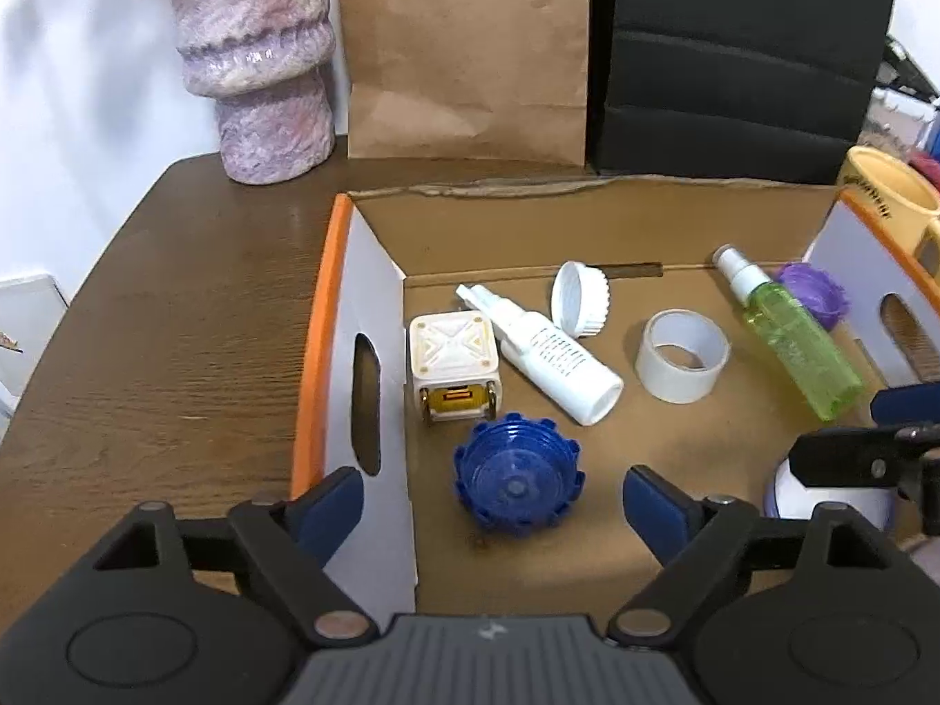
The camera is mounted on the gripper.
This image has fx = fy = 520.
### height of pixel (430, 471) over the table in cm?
0.0

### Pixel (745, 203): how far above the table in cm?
5.4

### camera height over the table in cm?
21.1

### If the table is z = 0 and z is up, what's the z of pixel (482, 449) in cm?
2.3

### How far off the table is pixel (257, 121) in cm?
6.1

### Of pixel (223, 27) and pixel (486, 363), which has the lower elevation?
pixel (486, 363)

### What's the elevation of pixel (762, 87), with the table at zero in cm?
9.7

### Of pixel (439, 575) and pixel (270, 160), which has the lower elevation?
pixel (439, 575)

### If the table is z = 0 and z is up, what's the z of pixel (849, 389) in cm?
3.0

